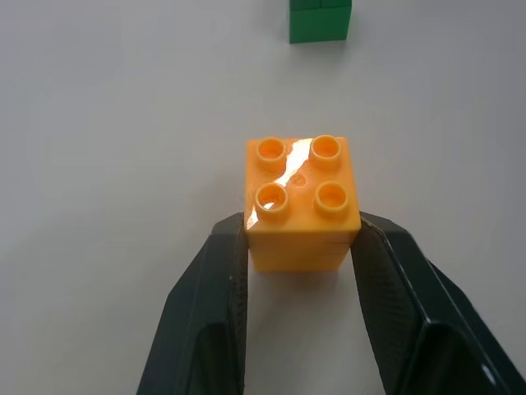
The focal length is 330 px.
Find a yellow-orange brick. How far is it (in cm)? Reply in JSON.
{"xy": [302, 205], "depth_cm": 8.8}
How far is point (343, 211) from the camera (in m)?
0.084
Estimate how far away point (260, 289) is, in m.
0.103
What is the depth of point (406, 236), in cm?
7.4
